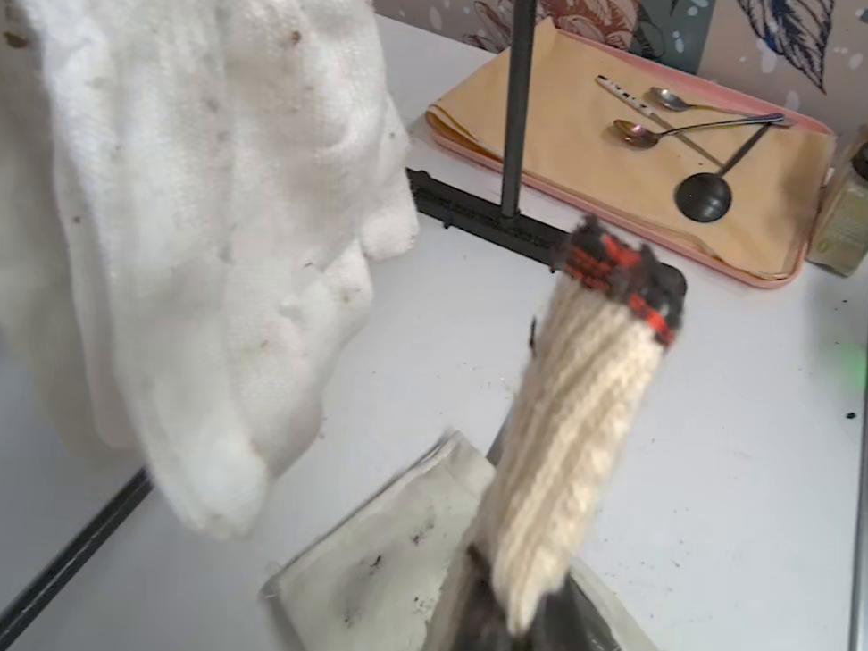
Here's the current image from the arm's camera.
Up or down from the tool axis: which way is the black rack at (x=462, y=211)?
down

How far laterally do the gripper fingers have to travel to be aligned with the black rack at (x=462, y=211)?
1.6 in left

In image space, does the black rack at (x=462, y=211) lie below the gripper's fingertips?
no

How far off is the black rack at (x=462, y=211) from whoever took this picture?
20.9 in

